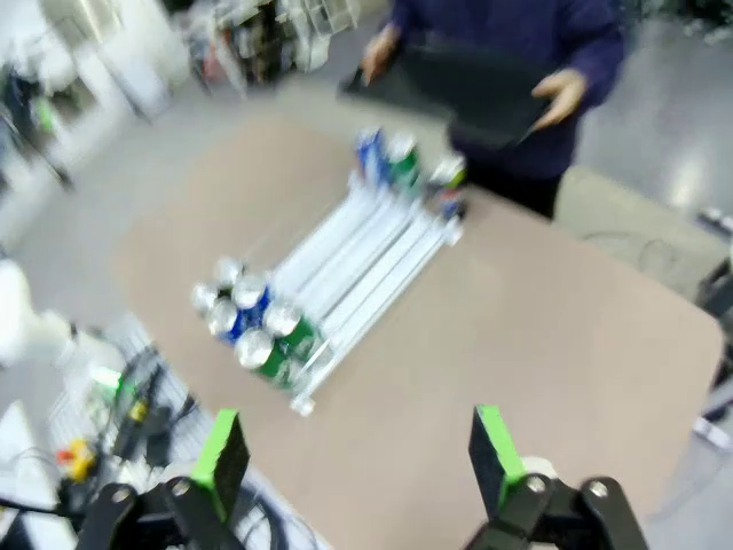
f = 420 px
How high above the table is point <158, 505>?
47.4 centimetres
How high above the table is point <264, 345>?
14.3 centimetres
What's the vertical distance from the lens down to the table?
55.9 centimetres
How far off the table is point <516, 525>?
46.2 centimetres
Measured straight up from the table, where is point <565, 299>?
0.0 centimetres
